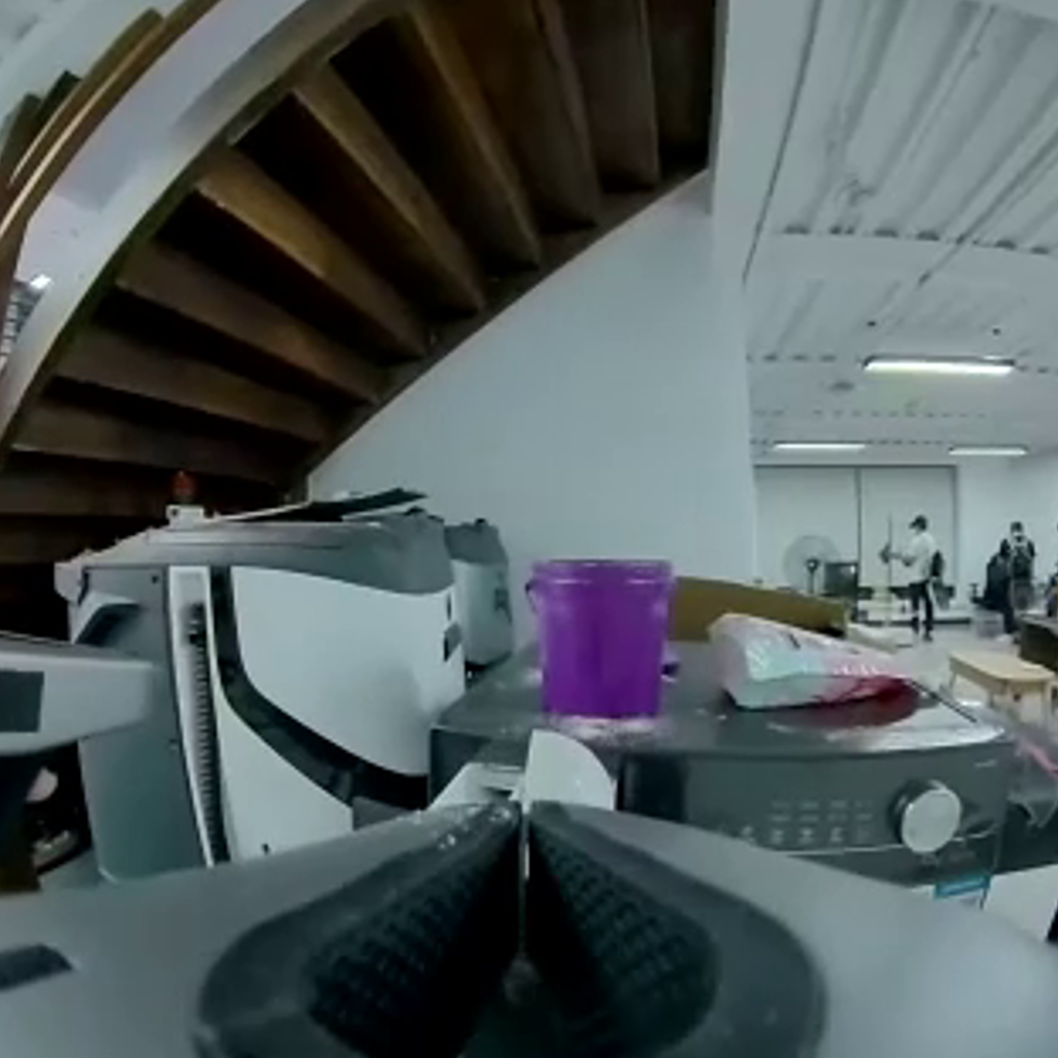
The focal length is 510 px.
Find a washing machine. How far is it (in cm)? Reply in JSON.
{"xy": [805, 771], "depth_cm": 39.8}
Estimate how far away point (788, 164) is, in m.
1.431
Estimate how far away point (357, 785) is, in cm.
68.5
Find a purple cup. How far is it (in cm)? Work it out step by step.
Position in the image: (608, 632)
Opposite edges: (540, 639), (666, 639)
Span in the image = 666 - 540 = 126 px
Physical span ≈ 13.5 cm
Distance from the camera = focal length * physical span / span in the image = 510 * 13.5 / 126 = 54.6 cm
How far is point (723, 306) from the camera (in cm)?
177.3
